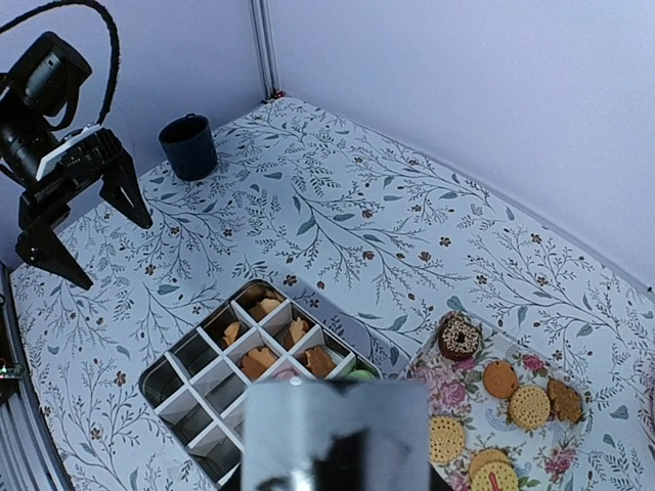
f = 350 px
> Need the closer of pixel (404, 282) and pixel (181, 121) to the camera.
Pixel (404, 282), by the look of it.
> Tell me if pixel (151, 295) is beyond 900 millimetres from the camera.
No
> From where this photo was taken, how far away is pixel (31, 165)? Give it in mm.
That's 224 millimetres.
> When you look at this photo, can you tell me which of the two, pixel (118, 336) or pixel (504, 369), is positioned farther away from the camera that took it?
It's pixel (118, 336).
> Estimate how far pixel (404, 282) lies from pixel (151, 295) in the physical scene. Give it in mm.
They're about 331 millimetres apart.
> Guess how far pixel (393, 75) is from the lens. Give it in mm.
Pixel (393, 75) sits about 544 millimetres away.
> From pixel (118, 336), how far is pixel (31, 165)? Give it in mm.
That's roughly 248 millimetres.
